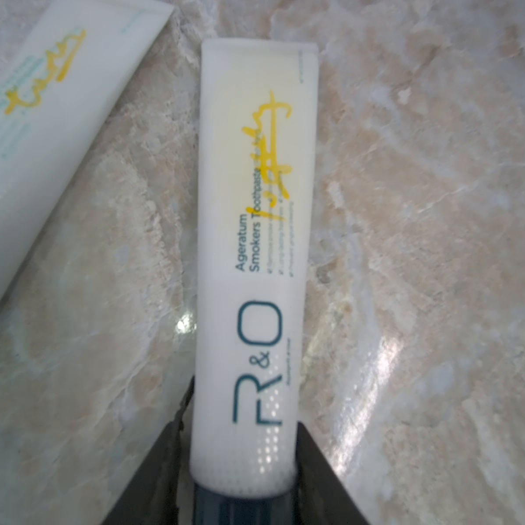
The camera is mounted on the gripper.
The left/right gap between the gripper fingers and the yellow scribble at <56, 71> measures 2.5 in to the left.
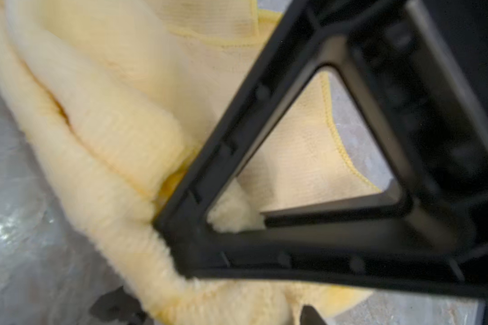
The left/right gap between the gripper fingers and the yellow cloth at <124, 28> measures 1.3 in to the left.
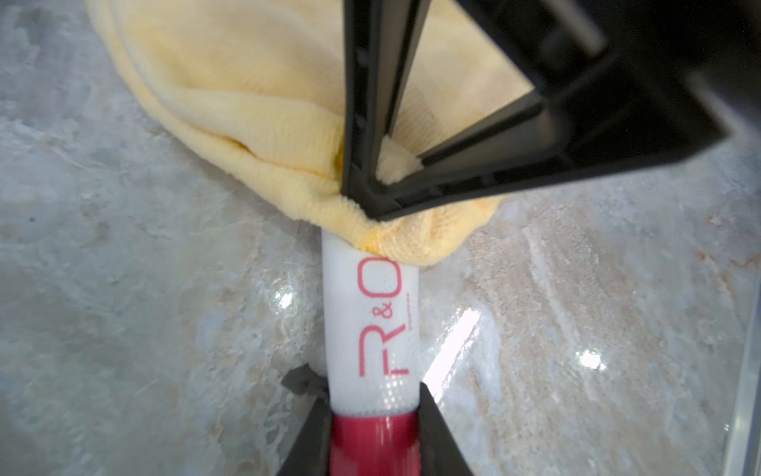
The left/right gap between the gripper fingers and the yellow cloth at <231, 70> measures 2.0 in to the left.
